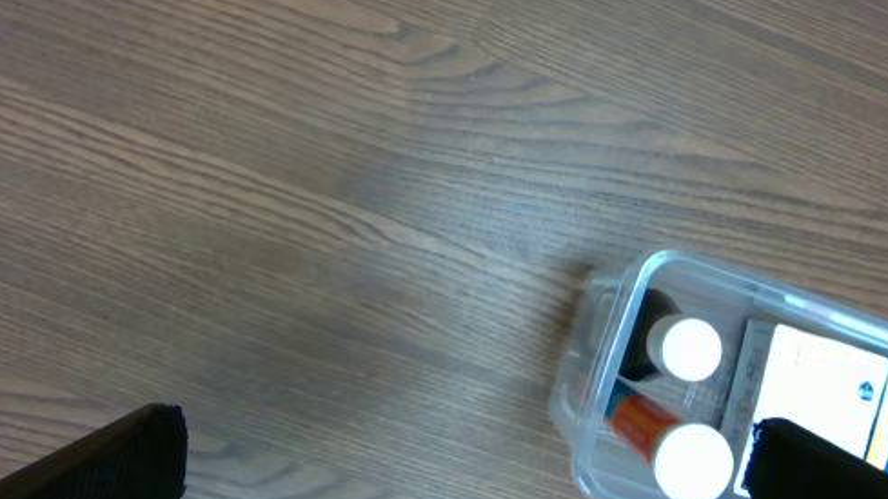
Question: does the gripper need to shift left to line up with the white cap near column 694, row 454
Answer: No.

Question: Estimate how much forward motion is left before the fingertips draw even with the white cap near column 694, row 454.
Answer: 0.112 m.

